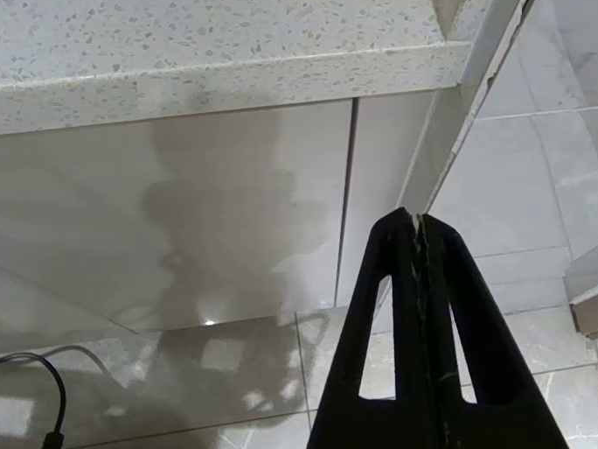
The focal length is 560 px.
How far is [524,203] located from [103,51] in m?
0.380

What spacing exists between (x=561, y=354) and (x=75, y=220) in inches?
34.34

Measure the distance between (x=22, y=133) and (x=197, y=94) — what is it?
102mm

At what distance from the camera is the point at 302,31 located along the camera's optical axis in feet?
0.953

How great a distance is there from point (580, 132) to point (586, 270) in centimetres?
48.0

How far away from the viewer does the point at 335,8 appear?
29.5 centimetres

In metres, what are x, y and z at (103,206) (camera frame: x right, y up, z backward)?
(-0.157, 0.013, -0.483)

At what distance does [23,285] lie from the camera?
67.6 cm

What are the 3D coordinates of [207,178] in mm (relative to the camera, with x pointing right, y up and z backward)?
(-68, 34, -447)

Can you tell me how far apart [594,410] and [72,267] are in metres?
0.903

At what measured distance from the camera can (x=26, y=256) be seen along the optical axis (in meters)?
0.584

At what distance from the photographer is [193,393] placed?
104.0cm

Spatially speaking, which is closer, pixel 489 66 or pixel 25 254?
pixel 489 66

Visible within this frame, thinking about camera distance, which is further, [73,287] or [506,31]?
[73,287]

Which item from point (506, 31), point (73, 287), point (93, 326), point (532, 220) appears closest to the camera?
point (506, 31)

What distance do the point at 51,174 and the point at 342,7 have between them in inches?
9.40

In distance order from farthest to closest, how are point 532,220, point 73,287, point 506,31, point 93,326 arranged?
point 93,326
point 73,287
point 532,220
point 506,31

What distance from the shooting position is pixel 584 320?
986 millimetres

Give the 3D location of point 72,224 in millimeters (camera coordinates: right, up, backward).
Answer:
(-194, -1, -515)

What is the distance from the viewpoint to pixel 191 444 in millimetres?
1022

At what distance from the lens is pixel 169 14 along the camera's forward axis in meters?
0.296

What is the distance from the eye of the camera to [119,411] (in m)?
1.047
